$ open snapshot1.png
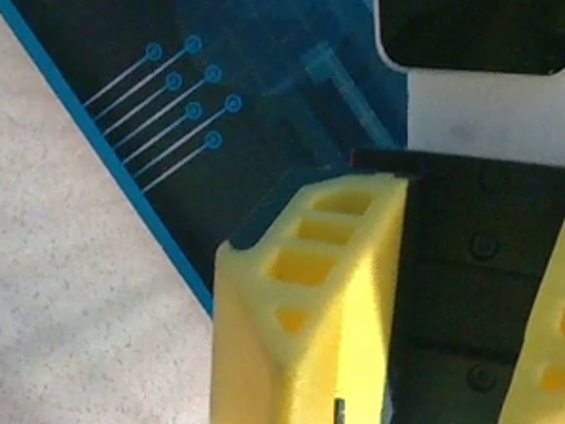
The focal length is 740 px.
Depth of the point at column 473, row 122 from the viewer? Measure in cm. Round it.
about 17 cm
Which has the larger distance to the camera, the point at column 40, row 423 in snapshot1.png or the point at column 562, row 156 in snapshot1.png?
the point at column 40, row 423 in snapshot1.png
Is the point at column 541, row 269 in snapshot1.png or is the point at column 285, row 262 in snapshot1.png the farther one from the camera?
the point at column 541, row 269 in snapshot1.png
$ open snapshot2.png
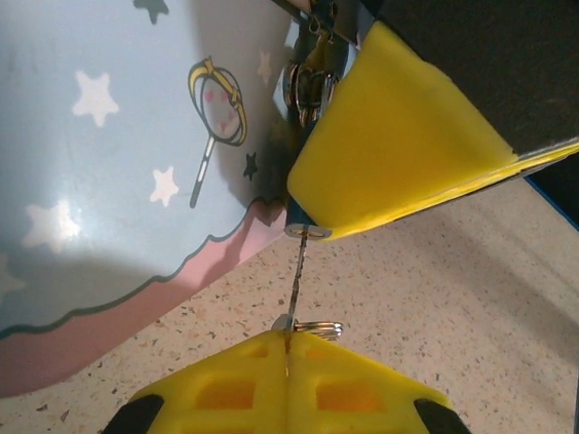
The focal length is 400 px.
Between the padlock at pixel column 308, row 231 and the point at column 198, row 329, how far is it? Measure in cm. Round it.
about 11 cm
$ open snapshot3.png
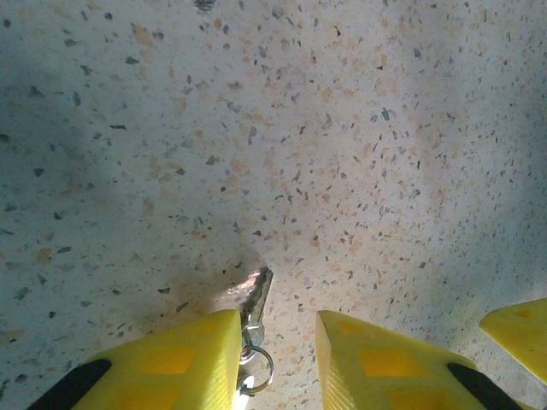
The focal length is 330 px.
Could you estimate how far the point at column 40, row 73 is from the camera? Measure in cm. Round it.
about 7 cm
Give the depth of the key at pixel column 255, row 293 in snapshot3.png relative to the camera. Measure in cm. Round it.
about 11 cm
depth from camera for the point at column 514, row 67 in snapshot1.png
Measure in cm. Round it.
about 16 cm
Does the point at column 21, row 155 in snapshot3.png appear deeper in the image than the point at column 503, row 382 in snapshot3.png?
no
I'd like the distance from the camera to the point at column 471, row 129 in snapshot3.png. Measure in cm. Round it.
about 15 cm
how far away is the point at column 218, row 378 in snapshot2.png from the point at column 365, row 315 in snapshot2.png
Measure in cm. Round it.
about 19 cm
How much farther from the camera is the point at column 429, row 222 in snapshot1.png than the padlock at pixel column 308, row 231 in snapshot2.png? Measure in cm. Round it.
7 cm
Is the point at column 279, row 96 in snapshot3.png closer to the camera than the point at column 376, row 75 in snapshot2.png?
no
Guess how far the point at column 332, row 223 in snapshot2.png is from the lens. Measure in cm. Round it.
about 9 cm
